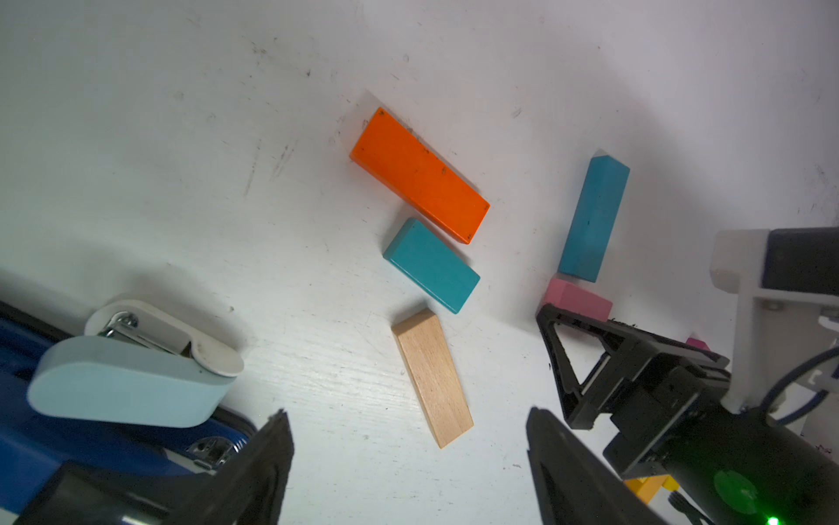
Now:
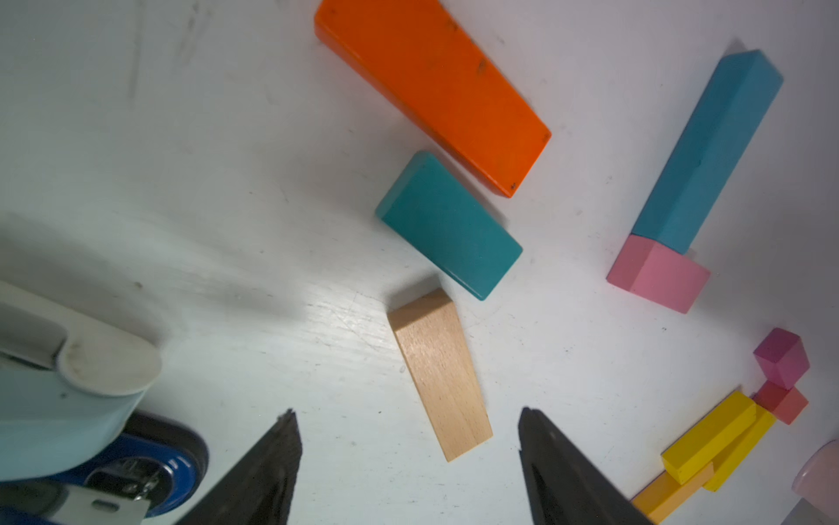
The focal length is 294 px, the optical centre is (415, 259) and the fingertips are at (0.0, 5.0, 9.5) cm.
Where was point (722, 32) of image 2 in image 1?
[589, 144]
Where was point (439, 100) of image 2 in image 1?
[421, 190]
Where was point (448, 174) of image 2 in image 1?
[429, 231]
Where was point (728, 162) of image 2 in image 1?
[608, 221]
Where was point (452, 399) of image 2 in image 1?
[441, 391]
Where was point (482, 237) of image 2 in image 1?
[453, 270]
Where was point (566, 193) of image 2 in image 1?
[507, 241]
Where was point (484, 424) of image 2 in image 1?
[466, 414]
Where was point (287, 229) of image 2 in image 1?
[327, 269]
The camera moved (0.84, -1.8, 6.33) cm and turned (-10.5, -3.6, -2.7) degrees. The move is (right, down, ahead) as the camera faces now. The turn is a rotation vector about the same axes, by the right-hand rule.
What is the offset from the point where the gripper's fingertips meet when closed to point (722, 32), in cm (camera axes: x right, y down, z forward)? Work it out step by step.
Same point in image 1: (589, 144)
Lens distortion: small
With the camera's turn undone = (589, 144) rotated by (10.5, 3.6, 2.7) degrees = (641, 80)
Disparity in x = 641 - 722 = -81 px
Pixels from centre = 641 - 415 = 226 px
Depth = (focal length * move right - pixels from centre * move ahead) / disparity = (294 * 0.84 - 226 * 6.33) / (-81) = (246.96 - 1430.58) / (-81) = -1183.62 / (-81) = 14.6 cm
Right of the camera ~ 15.4 cm
Down from the camera ~ -10.6 cm
From the fingertips = (right, down, depth) - fingertips = (15.4, -10.6, 14.6) - (0.0, 5.0, 9.5) = (15.4, -15.6, 5.1) cm
Would closing now pinch that exact spot? no
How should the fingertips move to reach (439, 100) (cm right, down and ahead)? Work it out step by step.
Same point in image 1: (421, 190)
Lens distortion: small
With the camera's turn undone = (421, 190) rotated by (10.5, 3.6, 2.7) degrees = (445, 130)
Disparity in y = 130 - 100 = 30 px
Pixels from centre = 130 - 259 = -129 px
Depth = (focal length * move down - pixels from centre * move ahead) / disparity = (294 * (-1.8) - (-129) * 6.33) / 30 = (-529.2 - (-816.57)) / 30 = 287.37 / 30 = 9.6 cm
Right of the camera ~ 0.8 cm
Down from the camera ~ -4.8 cm
From the fingertips = (right, down, depth) - fingertips = (0.8, -4.8, 9.6) - (0.0, 5.0, 9.5) = (0.8, -9.8, 0.1) cm
Would closing now pinch that exact spot? no
